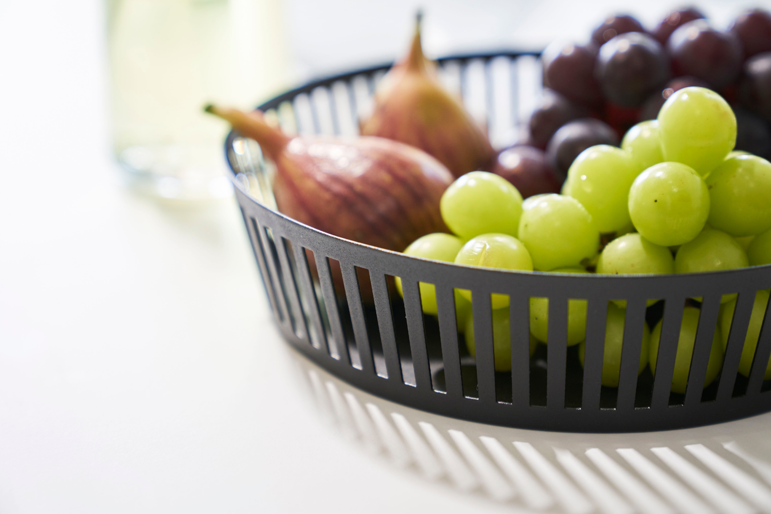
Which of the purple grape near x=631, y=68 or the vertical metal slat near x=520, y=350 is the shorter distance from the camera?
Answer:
vertical metal slat
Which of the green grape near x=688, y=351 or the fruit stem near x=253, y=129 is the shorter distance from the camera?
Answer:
green grape
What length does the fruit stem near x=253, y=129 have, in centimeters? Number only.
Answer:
3.1
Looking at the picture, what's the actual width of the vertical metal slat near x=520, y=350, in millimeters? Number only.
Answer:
5
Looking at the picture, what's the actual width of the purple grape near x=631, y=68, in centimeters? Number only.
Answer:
2.7
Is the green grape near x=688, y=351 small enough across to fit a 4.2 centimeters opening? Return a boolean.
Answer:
True
